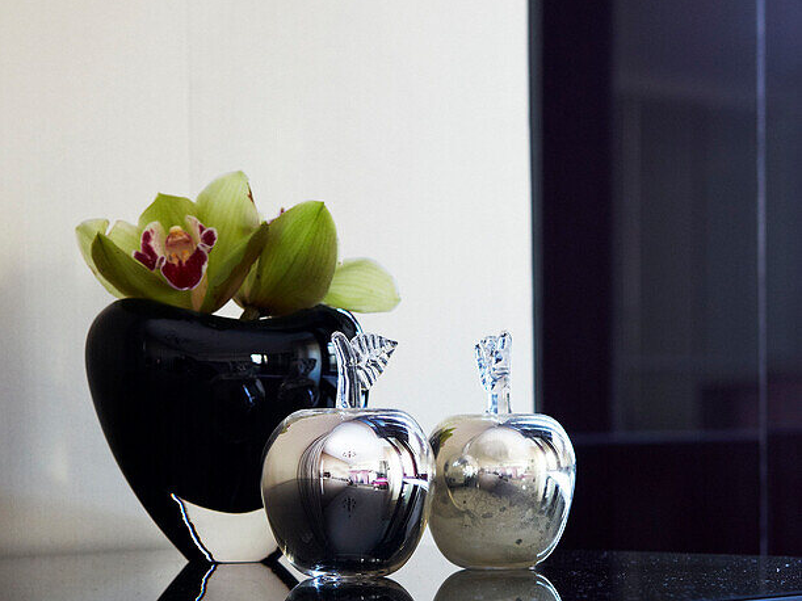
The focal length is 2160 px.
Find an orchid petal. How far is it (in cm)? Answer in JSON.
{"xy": [295, 260], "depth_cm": 113.5}
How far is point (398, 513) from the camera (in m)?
0.995
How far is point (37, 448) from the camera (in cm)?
127.6
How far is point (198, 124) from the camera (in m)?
1.325
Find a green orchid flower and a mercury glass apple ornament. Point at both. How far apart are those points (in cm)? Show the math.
Green orchid flower: at (232, 255), depth ≈ 113.4 cm
Mercury glass apple ornament: at (348, 476), depth ≈ 98.5 cm
Offset across the image ≈ 13.5 cm
Depth offset = 113.4 - 98.5 = 14.9 cm
Straight-line distance = sqrt(offset across the image^2 + depth offset^2) = sqrt(13.5^2 + 14.9^2) = 20.1 cm
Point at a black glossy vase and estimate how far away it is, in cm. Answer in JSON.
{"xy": [205, 411], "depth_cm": 112.0}
